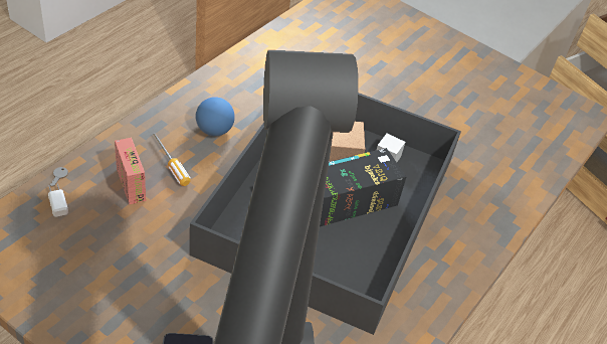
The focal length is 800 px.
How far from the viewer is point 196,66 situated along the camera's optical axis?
235.6 centimetres

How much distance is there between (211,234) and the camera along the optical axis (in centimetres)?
114.3

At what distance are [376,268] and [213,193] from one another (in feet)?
0.898

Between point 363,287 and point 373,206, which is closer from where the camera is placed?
point 363,287

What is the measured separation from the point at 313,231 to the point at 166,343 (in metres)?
0.388

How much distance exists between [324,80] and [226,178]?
1.801ft

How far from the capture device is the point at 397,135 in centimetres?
141.1

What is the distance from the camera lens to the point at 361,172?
1259 millimetres

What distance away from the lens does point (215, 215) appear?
1234 mm

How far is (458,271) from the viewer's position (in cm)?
123.9

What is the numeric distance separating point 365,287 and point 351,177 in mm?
174

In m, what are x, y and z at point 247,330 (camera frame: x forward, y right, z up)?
(0.644, -0.045, -0.128)

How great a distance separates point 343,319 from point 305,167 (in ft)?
1.688

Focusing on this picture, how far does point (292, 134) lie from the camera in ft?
2.251

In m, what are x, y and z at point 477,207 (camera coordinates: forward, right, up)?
(1.337, 0.294, -0.060)

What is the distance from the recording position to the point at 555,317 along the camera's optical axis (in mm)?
1973

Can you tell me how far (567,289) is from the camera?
6.689ft

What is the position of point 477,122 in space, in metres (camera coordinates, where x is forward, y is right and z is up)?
(1.489, 0.327, 0.093)

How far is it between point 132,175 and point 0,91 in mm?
1271
